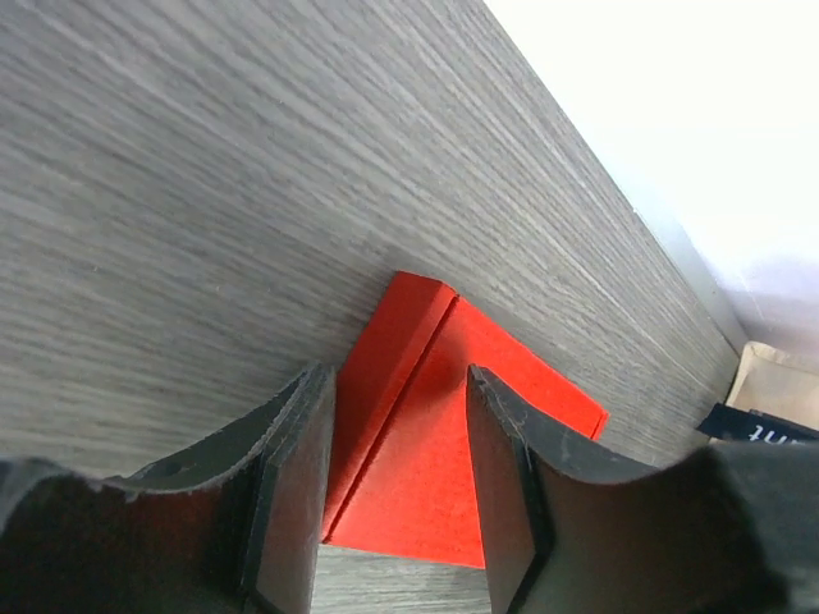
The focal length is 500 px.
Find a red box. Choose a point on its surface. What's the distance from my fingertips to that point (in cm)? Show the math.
Where the fingertips would meet: at (399, 371), depth: about 14.9 cm
Red box: at (402, 486), depth: about 15.0 cm
Forward = object depth - fingertip depth = 15.0 - 14.9 = 0.1 cm
Right of the fingertips: about 0.1 cm
Down from the fingertips: about 3.5 cm
Distance = sqrt(forward^2 + right^2 + down^2) = sqrt(0.1^2 + 0.1^2 + 3.5^2) = 3.5 cm
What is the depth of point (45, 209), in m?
0.102
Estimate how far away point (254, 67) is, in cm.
12.0
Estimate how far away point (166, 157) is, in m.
0.114
